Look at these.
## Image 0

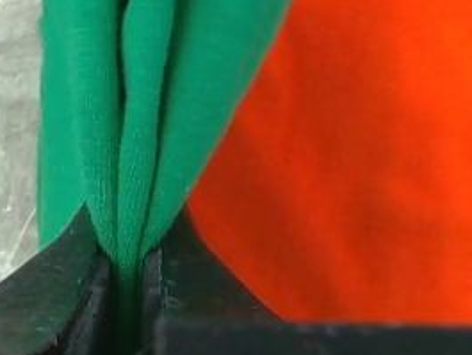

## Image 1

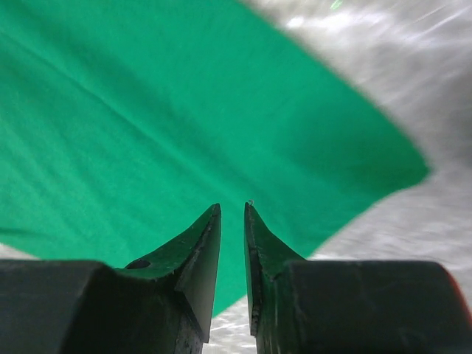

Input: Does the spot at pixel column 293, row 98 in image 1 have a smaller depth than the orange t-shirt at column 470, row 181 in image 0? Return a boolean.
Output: true
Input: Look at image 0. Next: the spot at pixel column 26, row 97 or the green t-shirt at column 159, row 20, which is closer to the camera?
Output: the green t-shirt at column 159, row 20
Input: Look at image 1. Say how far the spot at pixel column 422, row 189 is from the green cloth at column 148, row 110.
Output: ~18.8cm
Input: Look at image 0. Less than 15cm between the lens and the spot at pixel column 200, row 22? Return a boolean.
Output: true
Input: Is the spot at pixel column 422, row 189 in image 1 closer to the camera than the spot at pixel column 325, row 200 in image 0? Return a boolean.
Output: true
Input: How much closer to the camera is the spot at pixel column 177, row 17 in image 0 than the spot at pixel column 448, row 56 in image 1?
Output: 3.9cm
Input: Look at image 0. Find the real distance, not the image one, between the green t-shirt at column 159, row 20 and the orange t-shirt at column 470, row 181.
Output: ~20.6cm
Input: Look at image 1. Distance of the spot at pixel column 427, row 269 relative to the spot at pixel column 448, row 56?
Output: ~15.6cm
